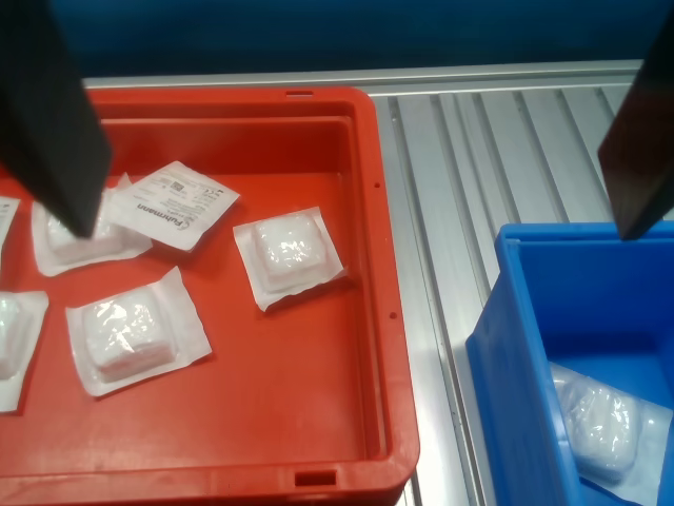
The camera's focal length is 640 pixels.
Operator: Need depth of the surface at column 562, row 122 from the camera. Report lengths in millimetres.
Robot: It's about 598 mm away.
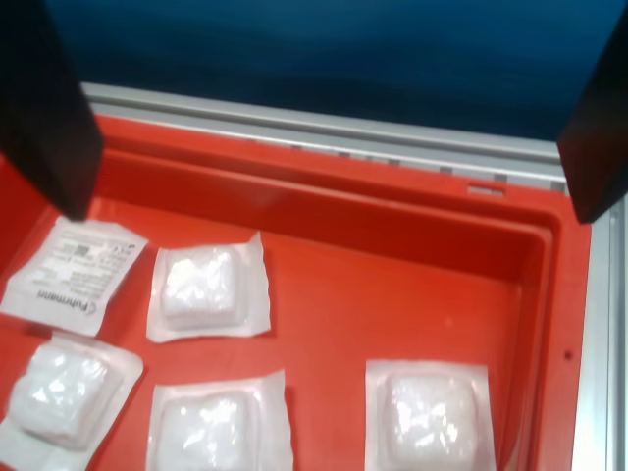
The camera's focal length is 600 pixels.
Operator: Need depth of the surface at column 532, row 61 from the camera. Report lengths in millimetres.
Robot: It's about 496 mm away.
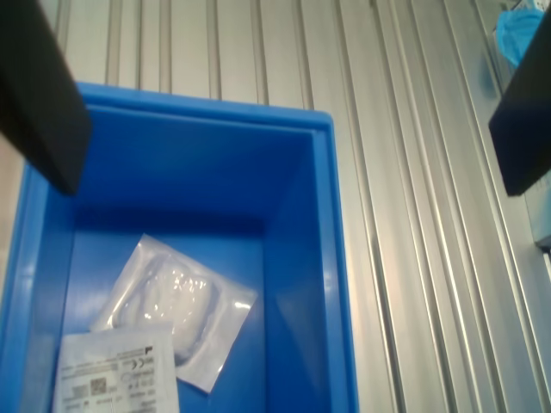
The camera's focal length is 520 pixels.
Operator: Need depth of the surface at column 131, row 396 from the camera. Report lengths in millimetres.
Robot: It's about 286 mm away.
